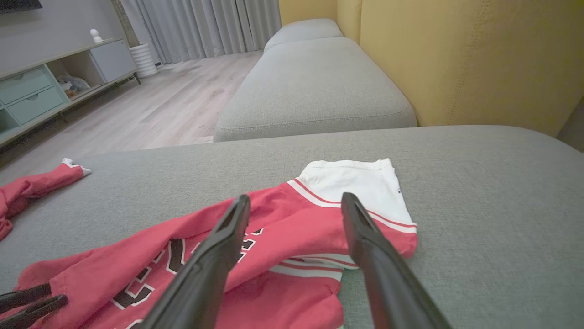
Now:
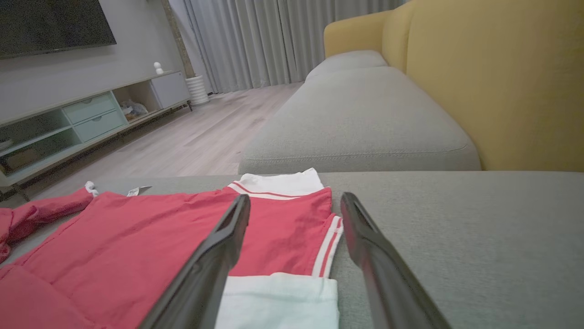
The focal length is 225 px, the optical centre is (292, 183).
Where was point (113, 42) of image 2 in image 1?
[37, 5]
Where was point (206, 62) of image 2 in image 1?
[150, 28]
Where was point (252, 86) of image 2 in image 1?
[204, 55]
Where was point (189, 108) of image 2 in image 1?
[136, 82]
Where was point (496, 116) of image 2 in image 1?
[428, 84]
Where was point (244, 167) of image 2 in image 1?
[221, 136]
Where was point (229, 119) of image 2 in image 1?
[185, 92]
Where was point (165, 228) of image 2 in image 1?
[170, 185]
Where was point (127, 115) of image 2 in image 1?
[66, 91]
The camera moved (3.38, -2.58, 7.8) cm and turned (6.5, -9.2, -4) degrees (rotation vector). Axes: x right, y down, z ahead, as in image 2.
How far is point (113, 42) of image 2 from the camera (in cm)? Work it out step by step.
Same point in image 1: (37, 5)
Lens distortion: too large to triangulate
Depth by eye ≈ 221.4 cm
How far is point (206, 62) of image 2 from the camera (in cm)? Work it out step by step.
Same point in image 1: (150, 28)
Lens distortion: small
Corrected for the turn = (150, 28) rotated by (-6.5, 9.2, 4) degrees = (212, 66)
Parallax in x = 212 - 206 = 6 px, too small to triangulate
Depth by eye ≈ 367.3 cm
